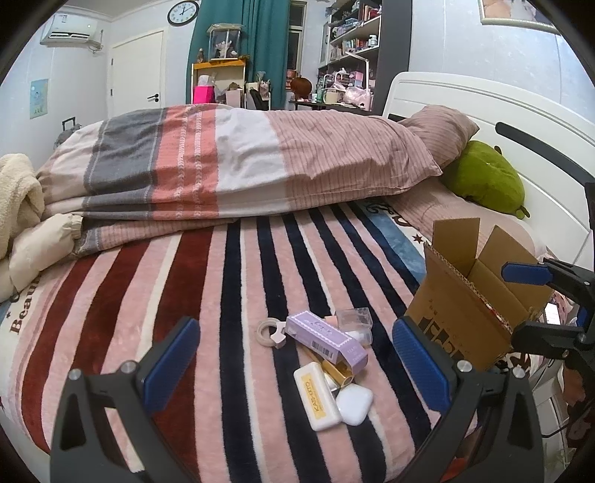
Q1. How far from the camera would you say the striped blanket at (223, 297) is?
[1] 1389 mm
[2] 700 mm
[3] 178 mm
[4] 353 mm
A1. [4] 353 mm

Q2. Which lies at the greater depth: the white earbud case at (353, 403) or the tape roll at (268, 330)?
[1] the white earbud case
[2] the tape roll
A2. [2] the tape roll

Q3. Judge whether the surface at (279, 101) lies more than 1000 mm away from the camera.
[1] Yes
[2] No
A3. [1] Yes

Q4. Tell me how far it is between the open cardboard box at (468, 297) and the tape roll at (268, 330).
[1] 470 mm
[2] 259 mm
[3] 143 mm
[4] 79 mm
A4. [2] 259 mm

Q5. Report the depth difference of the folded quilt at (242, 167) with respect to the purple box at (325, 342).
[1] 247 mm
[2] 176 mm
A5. [1] 247 mm

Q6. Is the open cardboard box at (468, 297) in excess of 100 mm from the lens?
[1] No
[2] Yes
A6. [2] Yes

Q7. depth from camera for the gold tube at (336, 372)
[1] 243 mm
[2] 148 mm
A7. [1] 243 mm

